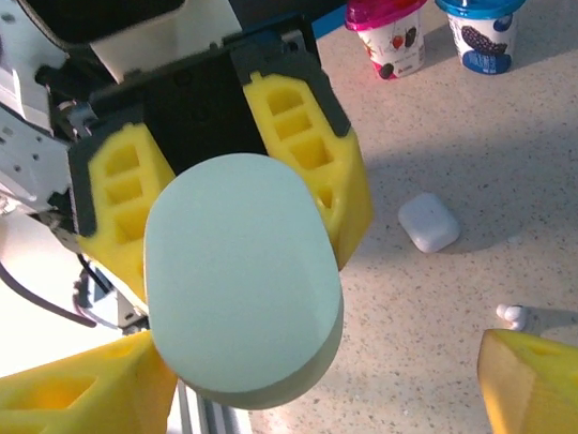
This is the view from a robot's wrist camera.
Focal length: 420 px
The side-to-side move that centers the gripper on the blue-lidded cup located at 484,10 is one hundred sixty-two millimetres right.
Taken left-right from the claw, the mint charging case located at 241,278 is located eighteen millimetres left.
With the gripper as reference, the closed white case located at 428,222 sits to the right.
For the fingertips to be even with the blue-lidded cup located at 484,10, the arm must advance three hundred ninety-seven millimetres.
